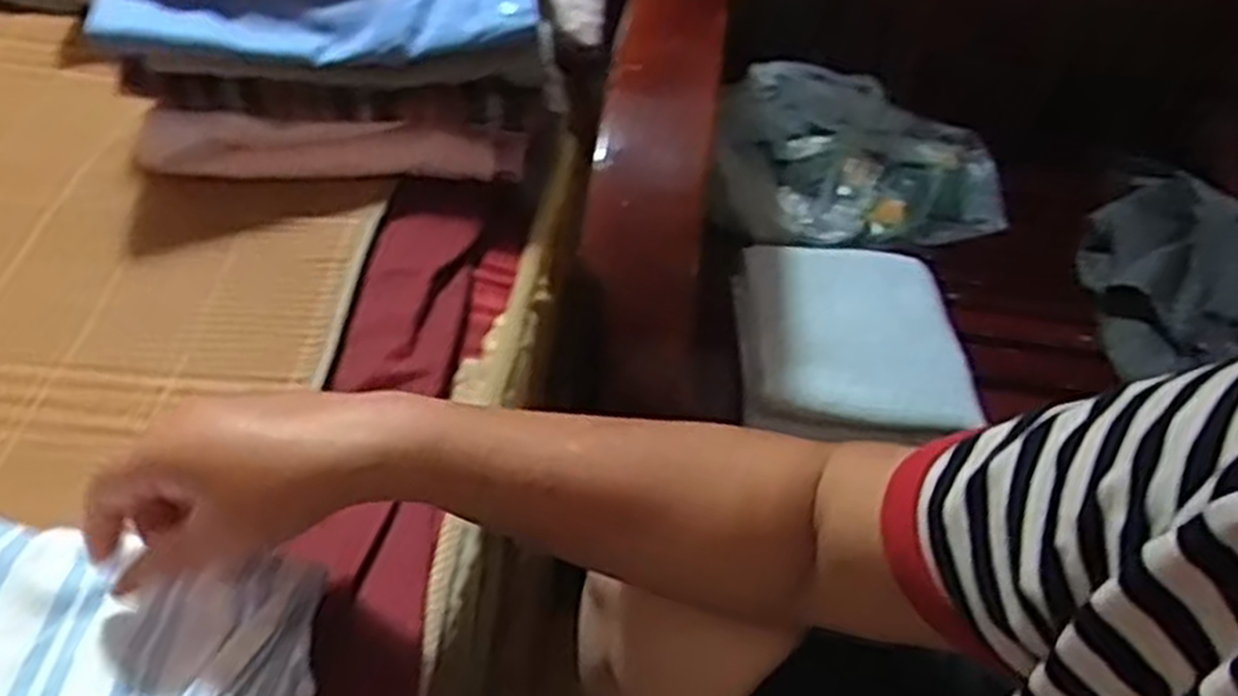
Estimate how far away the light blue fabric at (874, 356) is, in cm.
77.8
